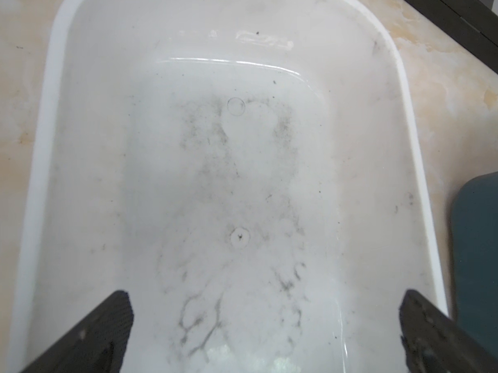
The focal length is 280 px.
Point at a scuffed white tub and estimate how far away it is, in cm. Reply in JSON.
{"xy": [228, 190], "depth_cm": 17.2}
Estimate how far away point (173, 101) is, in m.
0.174
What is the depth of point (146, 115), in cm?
16.8
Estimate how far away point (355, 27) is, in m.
0.158
